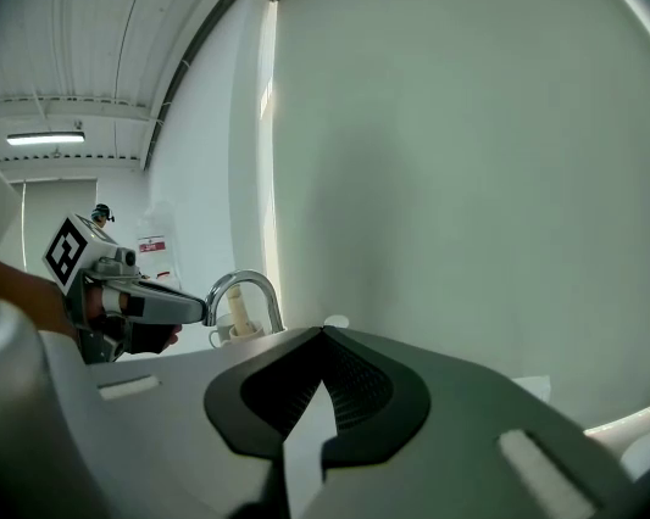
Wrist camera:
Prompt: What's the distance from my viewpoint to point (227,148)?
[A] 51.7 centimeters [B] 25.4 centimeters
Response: [A]

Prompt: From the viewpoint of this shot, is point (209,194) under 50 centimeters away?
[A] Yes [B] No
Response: [B]

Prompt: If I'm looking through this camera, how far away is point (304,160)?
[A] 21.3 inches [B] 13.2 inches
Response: [A]

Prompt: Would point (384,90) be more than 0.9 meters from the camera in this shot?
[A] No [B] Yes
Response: [A]

